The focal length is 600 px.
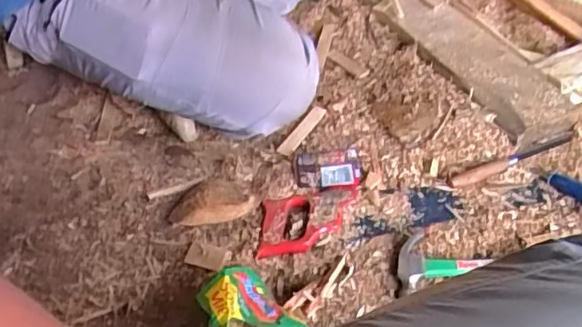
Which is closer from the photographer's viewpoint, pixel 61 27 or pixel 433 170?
pixel 433 170

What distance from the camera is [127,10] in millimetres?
835

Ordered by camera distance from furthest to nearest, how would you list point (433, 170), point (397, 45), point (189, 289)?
point (397, 45) → point (433, 170) → point (189, 289)

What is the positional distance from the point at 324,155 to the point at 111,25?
1.182ft

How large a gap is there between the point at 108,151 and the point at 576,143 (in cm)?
69.3

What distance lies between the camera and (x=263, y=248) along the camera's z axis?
0.774 m

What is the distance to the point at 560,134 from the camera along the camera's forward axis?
0.839 meters

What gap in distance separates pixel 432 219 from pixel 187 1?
1.537 feet

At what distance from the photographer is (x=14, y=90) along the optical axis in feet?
3.669

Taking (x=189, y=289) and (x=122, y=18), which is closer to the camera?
(x=189, y=289)

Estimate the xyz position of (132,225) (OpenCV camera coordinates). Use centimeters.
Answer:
(-20.9, 8.2, 81.8)

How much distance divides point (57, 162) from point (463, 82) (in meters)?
0.638

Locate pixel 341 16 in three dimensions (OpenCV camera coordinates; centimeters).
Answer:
(9.3, -27.1, 110.2)

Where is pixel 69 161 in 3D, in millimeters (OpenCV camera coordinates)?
(-340, -3, 951)

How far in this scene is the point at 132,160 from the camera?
92.9 centimetres

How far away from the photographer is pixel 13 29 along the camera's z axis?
96.4cm

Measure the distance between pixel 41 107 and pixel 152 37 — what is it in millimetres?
305

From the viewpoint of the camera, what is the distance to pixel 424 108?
2.955 ft

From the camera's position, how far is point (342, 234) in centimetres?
78.0

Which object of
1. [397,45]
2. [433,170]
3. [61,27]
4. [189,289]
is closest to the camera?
[189,289]

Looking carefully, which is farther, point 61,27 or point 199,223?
point 61,27

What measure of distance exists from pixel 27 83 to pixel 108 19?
0.348 metres

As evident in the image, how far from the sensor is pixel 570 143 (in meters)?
0.830
